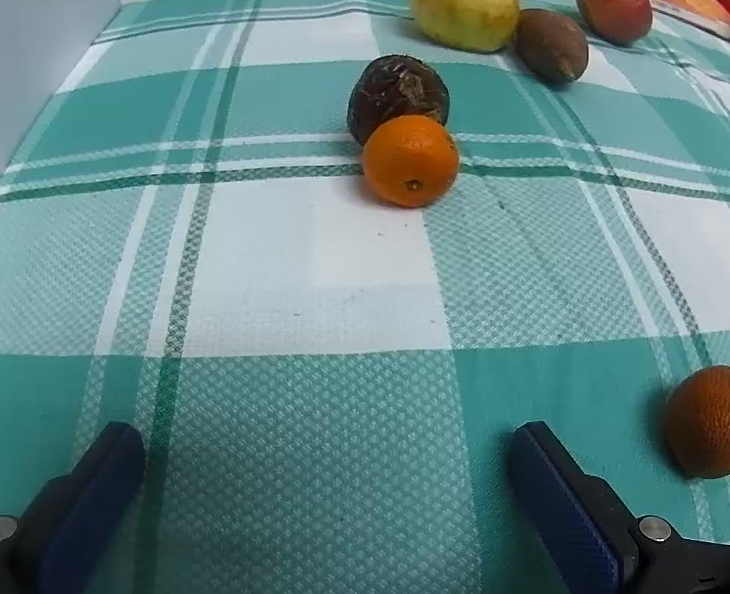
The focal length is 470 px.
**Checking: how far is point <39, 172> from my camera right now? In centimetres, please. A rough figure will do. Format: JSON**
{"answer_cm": 17}

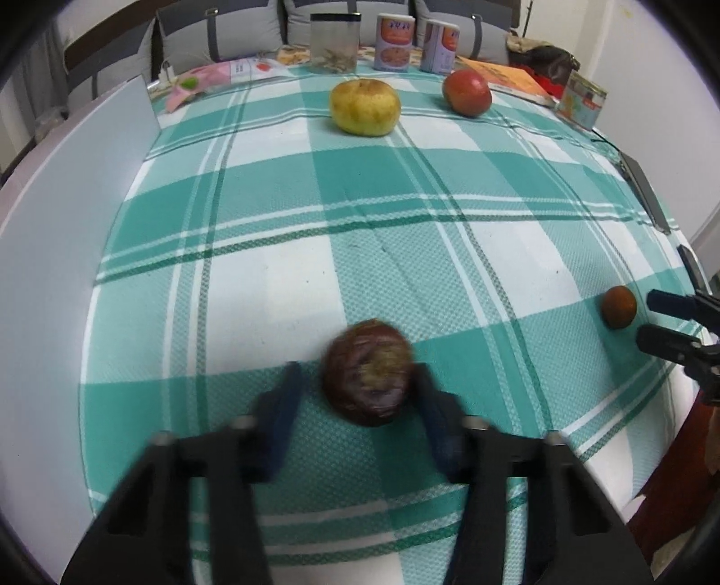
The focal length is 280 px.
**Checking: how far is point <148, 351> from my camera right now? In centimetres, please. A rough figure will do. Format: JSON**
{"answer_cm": 13}

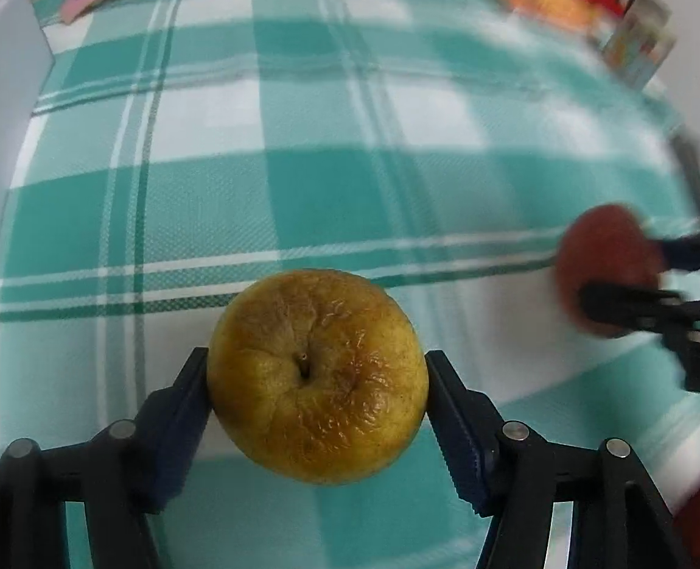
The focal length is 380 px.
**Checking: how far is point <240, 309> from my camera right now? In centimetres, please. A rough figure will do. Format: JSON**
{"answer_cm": 10}

